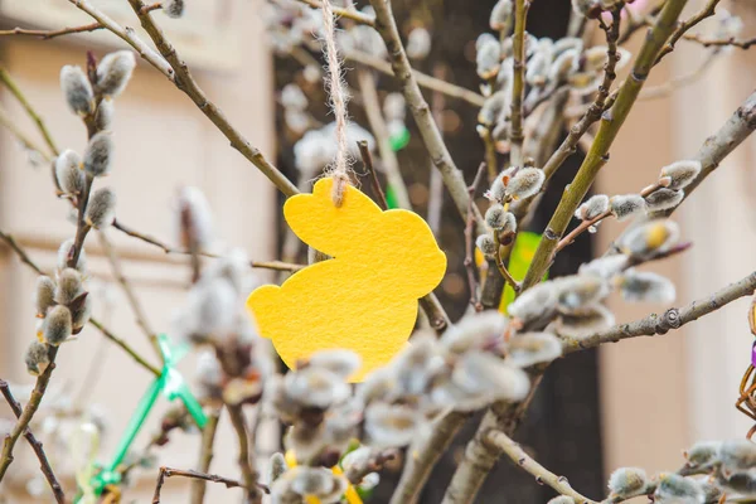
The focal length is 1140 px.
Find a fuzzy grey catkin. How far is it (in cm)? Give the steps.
Pixel: (649, 238)
Endpoints: (619, 247), (679, 228)
Size in pixels = sqrt((679 - 619)^2 + (247 - 228)^2) = 63 px
True size: about 2.2 cm
Distance from the camera = focal length * true size / size in pixels = 1140 * 2.2 / 63 = 39.8 cm
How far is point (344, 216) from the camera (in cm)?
51.4
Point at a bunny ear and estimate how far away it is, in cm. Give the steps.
Pixel: (332, 218)
Endpoints: (284, 214), (377, 221)
Size in pixels = sqrt((377 - 284)^2 + (221 - 214)^2) = 93 px
True size: about 4.2 cm
Distance from the camera = focal length * true size / size in pixels = 1140 * 4.2 / 93 = 51.5 cm
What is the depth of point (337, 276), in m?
0.503
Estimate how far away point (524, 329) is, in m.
0.404
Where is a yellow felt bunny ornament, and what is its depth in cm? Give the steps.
Pixel: (350, 279)
Endpoints: (282, 357), (408, 213)
Size in pixels = sqrt((408 - 282)^2 + (357 - 213)^2) = 191 px
True size: about 8.4 cm
Distance from the camera = focal length * true size / size in pixels = 1140 * 8.4 / 191 = 50.1 cm
